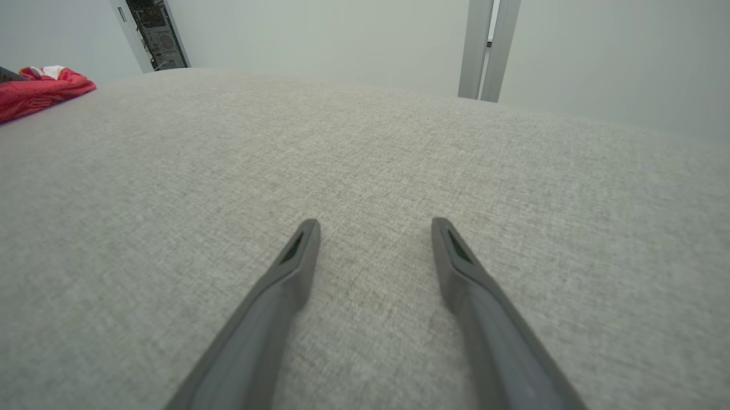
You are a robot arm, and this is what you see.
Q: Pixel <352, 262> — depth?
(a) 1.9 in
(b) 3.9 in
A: b
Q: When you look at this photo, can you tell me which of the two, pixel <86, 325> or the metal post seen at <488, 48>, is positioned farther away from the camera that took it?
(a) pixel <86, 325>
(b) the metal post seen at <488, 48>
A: b
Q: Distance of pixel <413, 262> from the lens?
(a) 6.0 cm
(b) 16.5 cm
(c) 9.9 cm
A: c
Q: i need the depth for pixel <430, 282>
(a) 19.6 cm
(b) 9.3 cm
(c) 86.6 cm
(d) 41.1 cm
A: b
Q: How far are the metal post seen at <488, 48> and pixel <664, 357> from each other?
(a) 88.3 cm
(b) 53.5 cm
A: b
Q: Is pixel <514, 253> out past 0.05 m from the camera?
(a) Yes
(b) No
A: a
